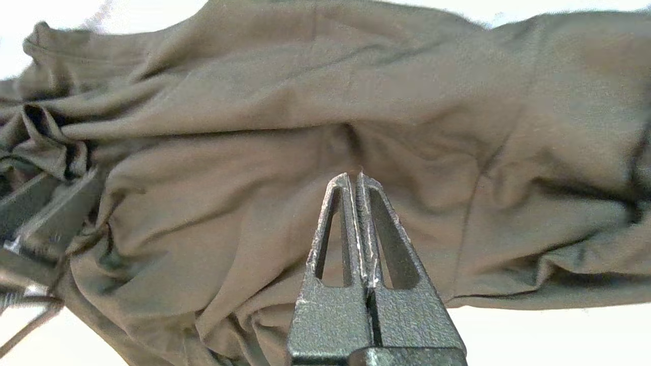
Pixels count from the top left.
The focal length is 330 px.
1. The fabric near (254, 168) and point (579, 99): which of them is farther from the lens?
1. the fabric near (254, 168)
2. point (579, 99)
1
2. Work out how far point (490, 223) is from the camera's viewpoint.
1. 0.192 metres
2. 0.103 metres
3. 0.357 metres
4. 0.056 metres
1
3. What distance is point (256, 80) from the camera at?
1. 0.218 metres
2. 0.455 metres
1
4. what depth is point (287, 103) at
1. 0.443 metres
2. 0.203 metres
2
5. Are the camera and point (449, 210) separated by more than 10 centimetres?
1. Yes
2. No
1
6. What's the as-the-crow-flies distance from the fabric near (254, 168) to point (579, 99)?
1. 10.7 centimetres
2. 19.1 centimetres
2
